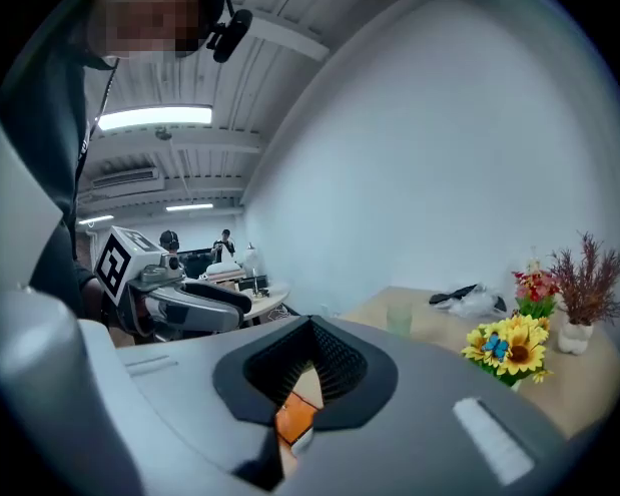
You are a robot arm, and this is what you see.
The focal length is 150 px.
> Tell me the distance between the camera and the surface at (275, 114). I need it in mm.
About 1641 millimetres
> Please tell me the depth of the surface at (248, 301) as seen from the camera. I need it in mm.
About 183 millimetres
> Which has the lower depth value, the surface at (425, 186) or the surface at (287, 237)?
The surface at (425, 186)
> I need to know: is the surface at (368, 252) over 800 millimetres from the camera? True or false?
True
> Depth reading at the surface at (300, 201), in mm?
About 1633 millimetres
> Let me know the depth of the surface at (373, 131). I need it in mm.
About 784 millimetres
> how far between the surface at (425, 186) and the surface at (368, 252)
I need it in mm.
About 552 millimetres
